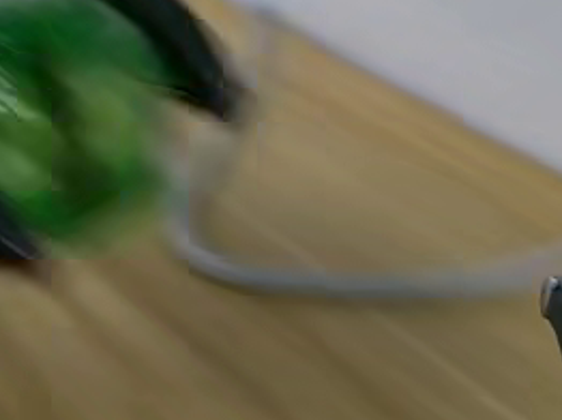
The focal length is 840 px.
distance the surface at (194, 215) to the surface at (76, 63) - 21 centimetres
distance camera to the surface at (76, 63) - 16 centimetres
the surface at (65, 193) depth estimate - 15 centimetres
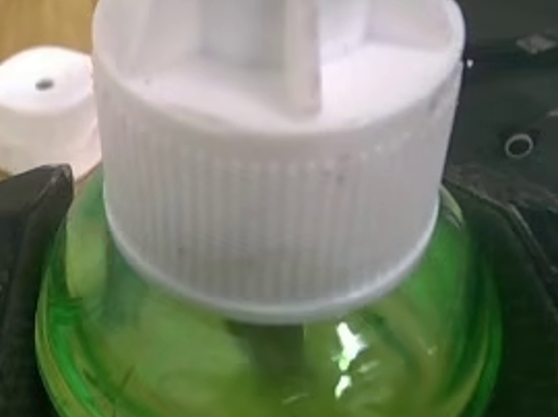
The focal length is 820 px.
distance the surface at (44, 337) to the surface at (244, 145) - 3 centimetres
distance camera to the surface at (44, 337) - 7 centimetres
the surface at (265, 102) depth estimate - 5 centimetres
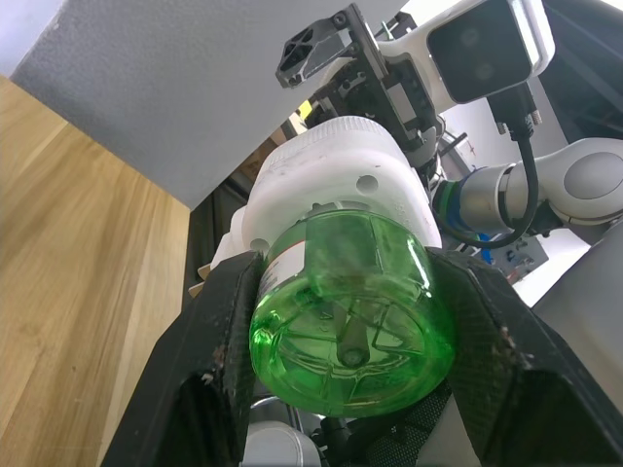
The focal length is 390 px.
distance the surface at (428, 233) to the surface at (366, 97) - 10 centimetres
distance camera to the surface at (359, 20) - 17 centimetres
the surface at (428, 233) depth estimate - 10 centimetres
